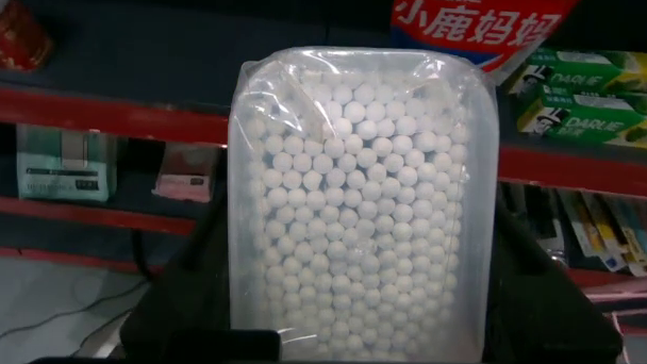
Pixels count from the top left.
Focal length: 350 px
* **the spot at x=30, y=58 depth estimate (millimeters):** 355
* **the spot at x=102, y=294-the spot at x=581, y=43 closer to camera:** spot at x=581, y=43
* **closest between the spot at x=589, y=253 and the spot at x=13, y=238:** spot at x=589, y=253
* **the spot at x=193, y=181 observed depth (millimeters):** 738
* **depth reading for the spot at x=0, y=286 (millimeters):** 1143
* **distance the spot at x=581, y=43 to the spot at x=193, y=181 (millimeters):** 682
* **direct distance the spot at x=0, y=286–the spot at x=30, y=58 (millimeters):** 1196
